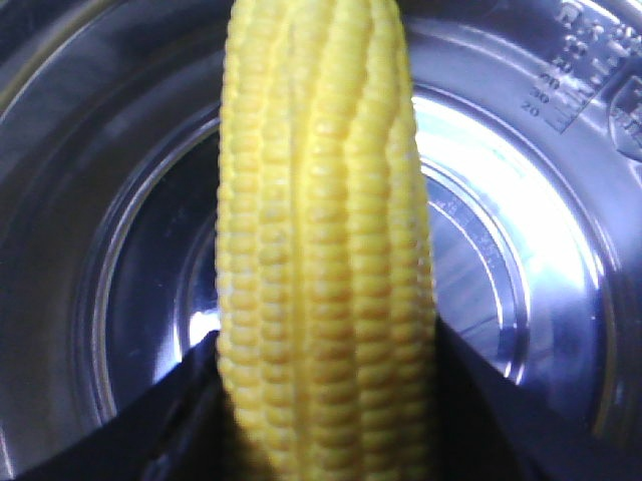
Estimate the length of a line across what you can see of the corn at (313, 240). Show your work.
Actual size ≈ 4.2 cm
Opposite edges: (217, 242), (428, 238)
Size in pixels = √((428 − 217)² + (242 − 238)²) = 211 px
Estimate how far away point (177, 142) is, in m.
0.17
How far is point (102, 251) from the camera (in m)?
0.17
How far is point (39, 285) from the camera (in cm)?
14.8
